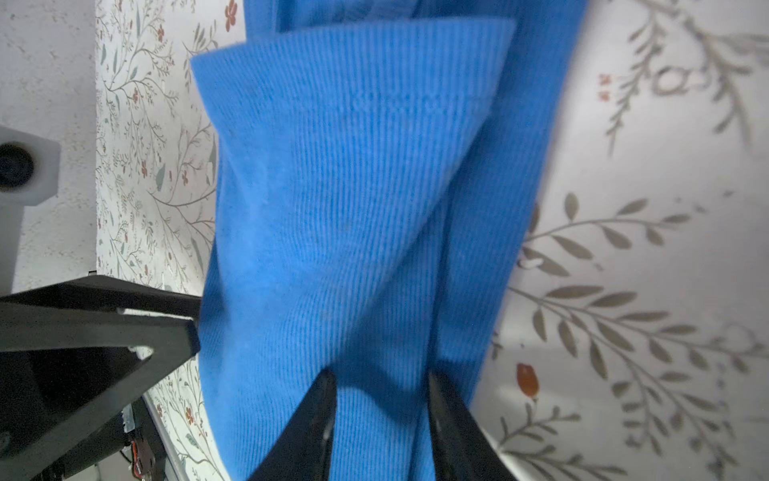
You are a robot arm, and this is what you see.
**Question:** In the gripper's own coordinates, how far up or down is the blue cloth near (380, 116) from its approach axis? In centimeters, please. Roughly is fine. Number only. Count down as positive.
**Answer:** -8

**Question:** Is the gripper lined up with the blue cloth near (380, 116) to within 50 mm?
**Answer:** no

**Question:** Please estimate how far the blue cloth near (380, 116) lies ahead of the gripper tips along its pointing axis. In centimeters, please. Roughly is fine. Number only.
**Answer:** 2

